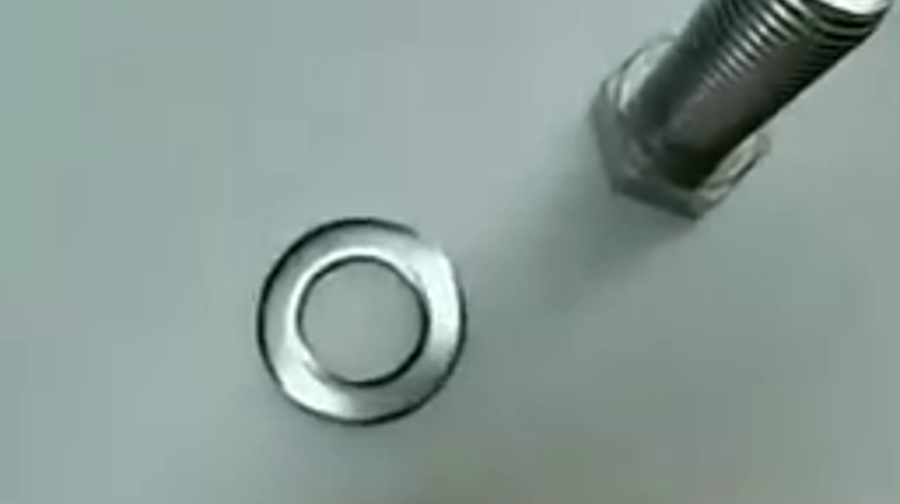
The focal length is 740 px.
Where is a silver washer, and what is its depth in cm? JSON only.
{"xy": [341, 397], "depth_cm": 12.8}
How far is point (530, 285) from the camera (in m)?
0.131
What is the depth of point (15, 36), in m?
0.140
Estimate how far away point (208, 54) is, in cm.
13.8
